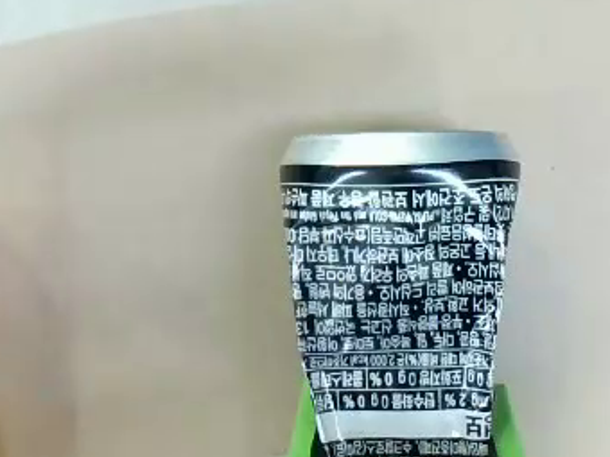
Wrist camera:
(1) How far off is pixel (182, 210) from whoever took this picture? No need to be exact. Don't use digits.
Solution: Six inches.
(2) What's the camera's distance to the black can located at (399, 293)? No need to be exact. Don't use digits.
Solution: Five inches.
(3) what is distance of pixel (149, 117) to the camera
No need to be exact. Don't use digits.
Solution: Six inches.
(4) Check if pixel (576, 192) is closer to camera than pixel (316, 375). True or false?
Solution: False.
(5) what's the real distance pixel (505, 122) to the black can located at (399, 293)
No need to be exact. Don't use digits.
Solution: Three inches.
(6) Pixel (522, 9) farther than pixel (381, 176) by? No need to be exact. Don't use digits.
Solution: Two inches.
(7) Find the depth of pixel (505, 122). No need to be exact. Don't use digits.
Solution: Six inches.
